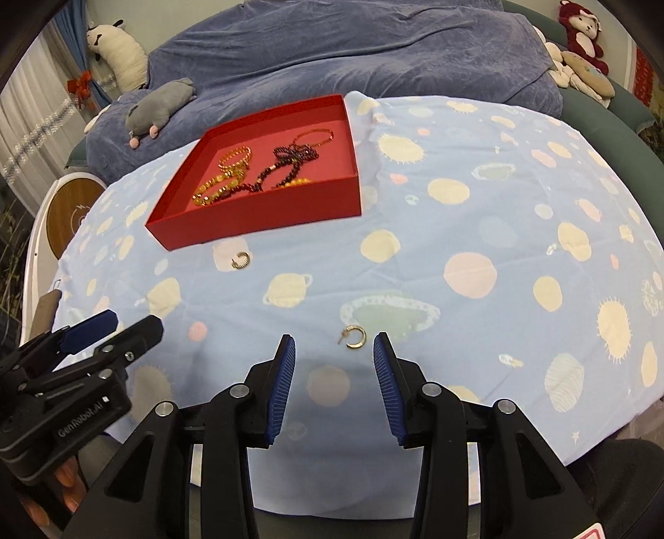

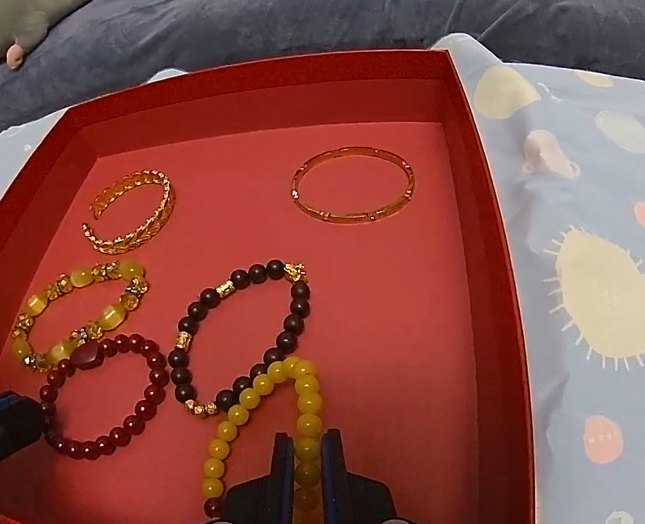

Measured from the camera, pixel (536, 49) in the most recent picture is 0.626 meters away.
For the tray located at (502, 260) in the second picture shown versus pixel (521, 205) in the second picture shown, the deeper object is pixel (521, 205) in the second picture shown.
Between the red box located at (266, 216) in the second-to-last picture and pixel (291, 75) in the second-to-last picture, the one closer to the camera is the red box located at (266, 216) in the second-to-last picture.
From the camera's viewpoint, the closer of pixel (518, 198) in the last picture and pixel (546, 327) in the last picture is pixel (546, 327) in the last picture.
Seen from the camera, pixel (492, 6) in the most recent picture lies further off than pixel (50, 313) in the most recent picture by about 0.400 meters.
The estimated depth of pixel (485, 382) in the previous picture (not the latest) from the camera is 0.145 meters.
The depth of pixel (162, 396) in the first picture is 0.177 meters.
